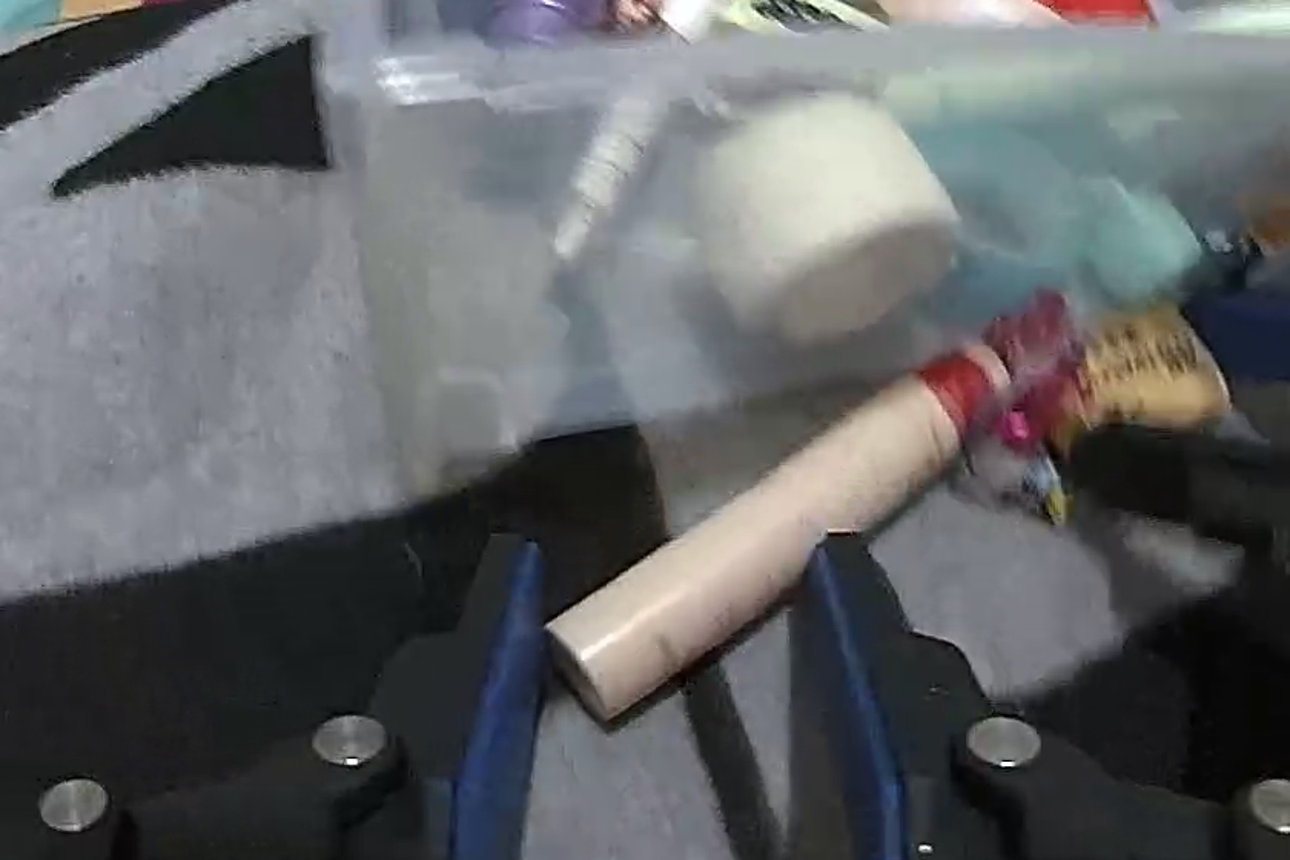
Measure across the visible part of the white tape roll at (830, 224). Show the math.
Actual size ≈ 3.1 cm
Edges: (716, 286), (917, 149)
Apparent size = √((917 - 716)² + (286 - 149)²) = 243 px
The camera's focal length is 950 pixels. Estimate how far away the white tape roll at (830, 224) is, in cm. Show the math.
Depth = focal length × actual size / apparent size = 950 × 3.1 / 243 = 12.1 cm
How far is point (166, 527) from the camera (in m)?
0.122
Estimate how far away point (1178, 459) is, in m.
0.122
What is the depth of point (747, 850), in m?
0.109
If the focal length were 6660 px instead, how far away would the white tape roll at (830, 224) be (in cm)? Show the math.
Depth = focal length × actual size / apparent size = 6660 × 3.1 / 243 = 85.0 cm
